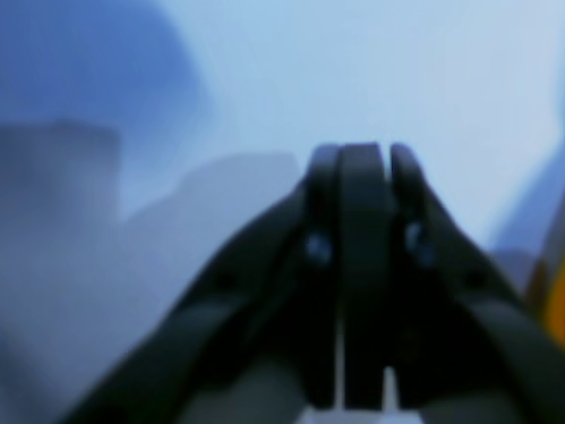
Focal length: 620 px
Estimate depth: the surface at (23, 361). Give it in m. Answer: 0.192 meters.
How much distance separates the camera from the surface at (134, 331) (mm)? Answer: 183 millimeters.
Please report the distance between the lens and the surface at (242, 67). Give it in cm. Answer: 16.0 centimeters.
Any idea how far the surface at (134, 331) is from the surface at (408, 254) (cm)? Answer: 11.5 centimeters.
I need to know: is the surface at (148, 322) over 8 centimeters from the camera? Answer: Yes.
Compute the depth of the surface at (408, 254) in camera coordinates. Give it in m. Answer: 0.089 meters.
